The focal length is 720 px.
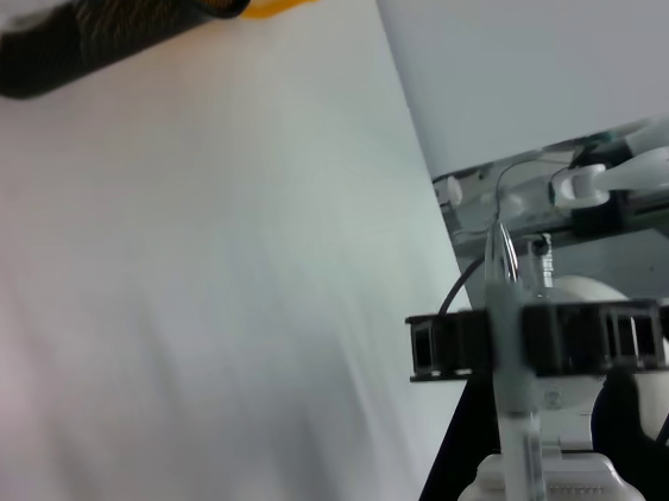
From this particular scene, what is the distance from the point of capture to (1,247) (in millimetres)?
284

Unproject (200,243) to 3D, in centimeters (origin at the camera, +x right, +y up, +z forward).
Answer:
(-7.4, 0.4, 39.9)

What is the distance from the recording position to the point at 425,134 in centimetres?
80.8

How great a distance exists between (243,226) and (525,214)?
1.533 metres

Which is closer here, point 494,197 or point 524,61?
point 524,61

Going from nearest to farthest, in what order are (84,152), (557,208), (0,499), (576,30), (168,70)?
(0,499), (84,152), (168,70), (576,30), (557,208)

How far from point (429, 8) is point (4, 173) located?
569 millimetres

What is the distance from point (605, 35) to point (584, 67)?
0.035 m

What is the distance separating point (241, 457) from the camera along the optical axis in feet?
1.281

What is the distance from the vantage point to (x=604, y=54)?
0.716m

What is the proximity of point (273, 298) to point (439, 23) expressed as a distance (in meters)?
0.435

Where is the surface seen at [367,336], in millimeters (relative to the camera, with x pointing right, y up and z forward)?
(26, -67, 564)

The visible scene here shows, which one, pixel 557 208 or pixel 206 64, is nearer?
pixel 206 64

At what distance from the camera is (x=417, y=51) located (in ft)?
2.560

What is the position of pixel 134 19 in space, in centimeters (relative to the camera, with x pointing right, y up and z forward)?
(-7.1, 8.3, 25.9)

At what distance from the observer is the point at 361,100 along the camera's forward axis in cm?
66.4

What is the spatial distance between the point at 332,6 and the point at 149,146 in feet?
1.086

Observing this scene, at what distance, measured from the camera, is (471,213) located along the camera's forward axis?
6.188 feet

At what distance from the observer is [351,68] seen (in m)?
0.658

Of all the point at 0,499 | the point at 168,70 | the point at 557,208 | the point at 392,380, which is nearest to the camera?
the point at 0,499

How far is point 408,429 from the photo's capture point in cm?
59.3

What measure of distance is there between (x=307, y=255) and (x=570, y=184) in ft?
4.619

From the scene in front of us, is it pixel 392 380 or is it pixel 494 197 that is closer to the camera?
pixel 392 380
